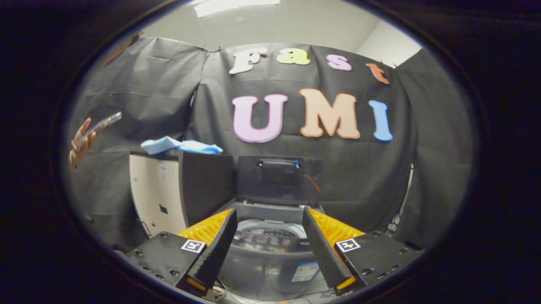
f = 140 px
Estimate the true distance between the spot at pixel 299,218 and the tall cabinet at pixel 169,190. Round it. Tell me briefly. Just about 46 cm.
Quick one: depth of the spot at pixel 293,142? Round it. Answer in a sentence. I'd say 67 cm.
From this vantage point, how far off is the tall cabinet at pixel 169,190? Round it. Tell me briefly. Roughly 28 cm.
